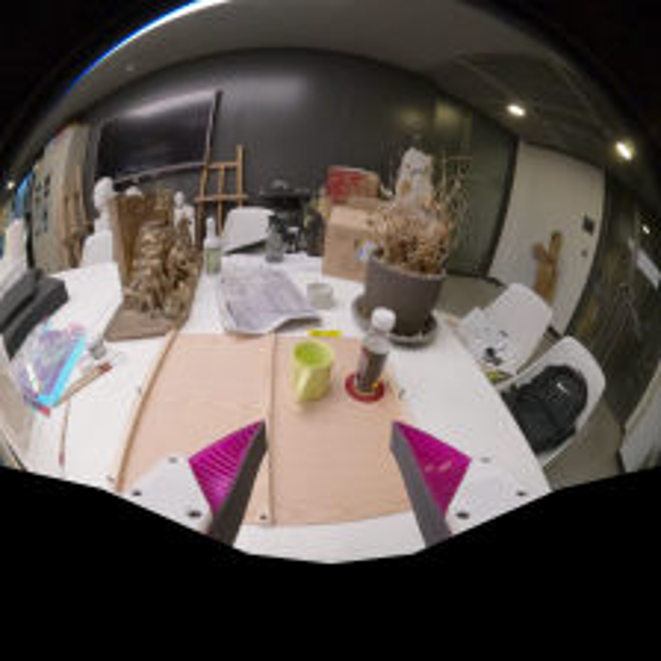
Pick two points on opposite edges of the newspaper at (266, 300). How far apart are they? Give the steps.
True size ≈ 28.0 cm
Opposite edges: (219, 300), (308, 300)
Size in the image = 308 − 219 = 89 px
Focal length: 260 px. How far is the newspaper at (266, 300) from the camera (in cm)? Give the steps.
Depth = focal length × true size / size in the image = 260 × 28.0 / 89 = 81.8 cm
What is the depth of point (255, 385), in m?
0.514
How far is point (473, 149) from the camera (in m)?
2.429
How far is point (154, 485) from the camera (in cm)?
6.5
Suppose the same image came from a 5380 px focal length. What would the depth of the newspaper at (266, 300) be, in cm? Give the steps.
Depth = focal length × true size / size in the image = 5380 × 28.0 / 89 = 1692.6 cm
